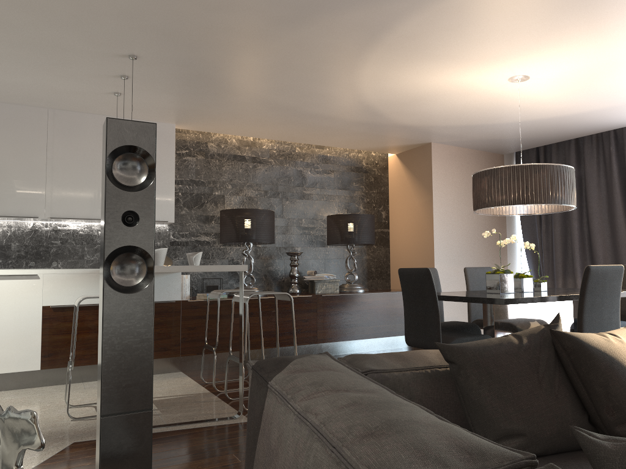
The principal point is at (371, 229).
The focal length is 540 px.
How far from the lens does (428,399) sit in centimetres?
160

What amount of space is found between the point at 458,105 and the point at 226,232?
8.97ft

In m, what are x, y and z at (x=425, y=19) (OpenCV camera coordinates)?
(0.33, -1.30, 3.33)

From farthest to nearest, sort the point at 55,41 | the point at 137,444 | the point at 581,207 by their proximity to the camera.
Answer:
the point at 581,207 → the point at 55,41 → the point at 137,444

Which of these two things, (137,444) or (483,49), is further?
(483,49)

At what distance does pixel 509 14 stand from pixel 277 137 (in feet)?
11.6

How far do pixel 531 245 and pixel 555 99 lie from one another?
148cm

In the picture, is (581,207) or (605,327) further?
(581,207)

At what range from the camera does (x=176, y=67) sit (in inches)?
160

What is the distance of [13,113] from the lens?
487cm

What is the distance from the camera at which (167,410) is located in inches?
147

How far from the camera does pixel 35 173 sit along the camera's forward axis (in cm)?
493

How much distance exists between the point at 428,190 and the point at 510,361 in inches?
201

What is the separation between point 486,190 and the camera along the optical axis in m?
4.14

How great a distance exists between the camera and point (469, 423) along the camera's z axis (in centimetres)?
156

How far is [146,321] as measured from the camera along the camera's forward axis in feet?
3.53

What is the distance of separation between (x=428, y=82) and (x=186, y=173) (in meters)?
3.01

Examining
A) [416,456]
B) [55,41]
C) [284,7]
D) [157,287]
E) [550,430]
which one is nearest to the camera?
[416,456]

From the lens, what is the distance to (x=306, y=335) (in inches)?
229

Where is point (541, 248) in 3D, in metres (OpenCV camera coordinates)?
(2.24, 0.26, 7.12)

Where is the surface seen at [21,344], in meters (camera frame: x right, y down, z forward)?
(-2.93, 0.96, 4.48)

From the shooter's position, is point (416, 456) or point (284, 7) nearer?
point (416, 456)

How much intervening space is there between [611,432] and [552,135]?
17.3 ft
